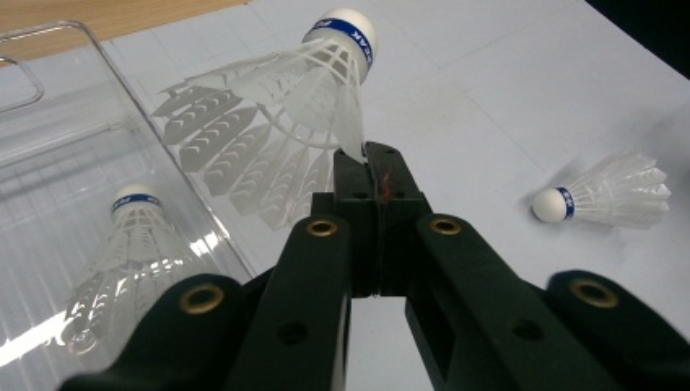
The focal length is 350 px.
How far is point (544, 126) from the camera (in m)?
0.334
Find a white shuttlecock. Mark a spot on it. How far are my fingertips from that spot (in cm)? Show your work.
Where the fingertips would meet: at (361, 180), depth ≈ 10.8 cm
White shuttlecock: at (617, 196), depth ≈ 25.6 cm
Forward = object depth − fingertip depth = 25.6 − 10.8 = 14.8 cm
Right of the fingertips ≈ 19.4 cm
Down from the fingertips ≈ 0.5 cm
Straight-line distance = √(forward² + right² + down²) = √(14.8² + 19.4² + 0.5²) = 24.4 cm
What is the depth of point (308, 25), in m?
0.331
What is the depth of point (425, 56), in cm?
34.6
